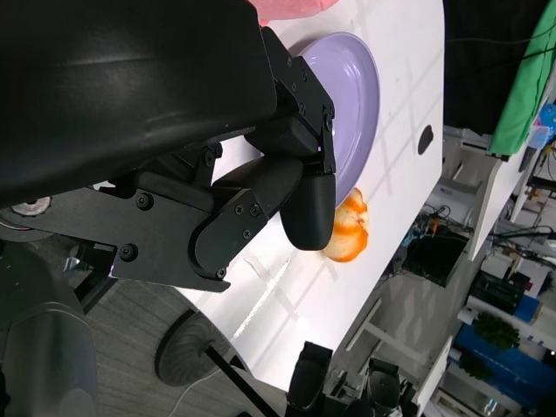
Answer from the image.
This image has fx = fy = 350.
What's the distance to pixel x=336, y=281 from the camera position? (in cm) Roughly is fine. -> 59 cm.
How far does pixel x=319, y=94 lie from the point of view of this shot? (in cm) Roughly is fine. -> 14 cm.
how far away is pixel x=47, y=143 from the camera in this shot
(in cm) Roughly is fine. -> 5 cm.
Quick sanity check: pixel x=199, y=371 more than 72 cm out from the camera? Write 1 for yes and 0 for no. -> 1
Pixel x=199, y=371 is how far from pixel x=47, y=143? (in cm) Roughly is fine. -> 172 cm.
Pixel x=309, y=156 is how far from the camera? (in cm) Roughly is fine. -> 14 cm.
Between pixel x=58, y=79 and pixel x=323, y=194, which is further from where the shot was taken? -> Pixel x=323, y=194.
